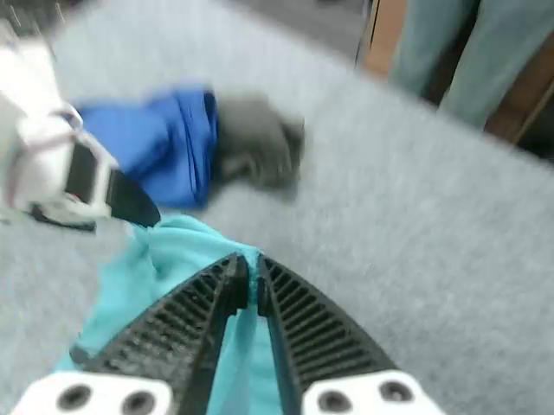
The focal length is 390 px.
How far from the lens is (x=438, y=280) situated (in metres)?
0.347

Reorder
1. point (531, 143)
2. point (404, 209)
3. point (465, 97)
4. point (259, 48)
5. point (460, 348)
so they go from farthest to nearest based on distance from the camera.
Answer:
point (531, 143), point (465, 97), point (259, 48), point (404, 209), point (460, 348)

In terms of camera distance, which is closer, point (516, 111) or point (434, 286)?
point (434, 286)

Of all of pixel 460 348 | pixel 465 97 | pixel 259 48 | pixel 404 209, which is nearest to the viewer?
pixel 460 348

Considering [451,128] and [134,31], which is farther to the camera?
[134,31]

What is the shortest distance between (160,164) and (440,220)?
28.1cm

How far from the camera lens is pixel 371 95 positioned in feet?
1.500

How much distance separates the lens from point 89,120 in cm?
40.7

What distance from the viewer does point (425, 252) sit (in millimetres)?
361

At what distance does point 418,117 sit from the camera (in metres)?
0.436

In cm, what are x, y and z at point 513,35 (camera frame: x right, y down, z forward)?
(47.0, -32.4, 76.5)

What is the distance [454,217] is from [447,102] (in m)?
0.692

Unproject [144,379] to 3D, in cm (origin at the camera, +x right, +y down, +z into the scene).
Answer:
(-2.5, 3.5, 7.8)

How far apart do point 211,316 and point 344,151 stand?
0.348 metres

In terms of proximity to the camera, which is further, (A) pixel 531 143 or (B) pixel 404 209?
(A) pixel 531 143

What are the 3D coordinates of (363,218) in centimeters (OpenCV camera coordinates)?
(8.9, 1.6, 38.3)

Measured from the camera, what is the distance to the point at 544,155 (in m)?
1.167

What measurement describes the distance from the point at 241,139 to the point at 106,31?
312 mm

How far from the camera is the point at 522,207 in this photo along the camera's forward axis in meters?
0.375

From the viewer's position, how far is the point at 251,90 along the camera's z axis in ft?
1.574

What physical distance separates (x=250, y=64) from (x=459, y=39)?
62.9 centimetres

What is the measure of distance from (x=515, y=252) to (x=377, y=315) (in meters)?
0.139

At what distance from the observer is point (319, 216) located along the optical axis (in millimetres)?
388
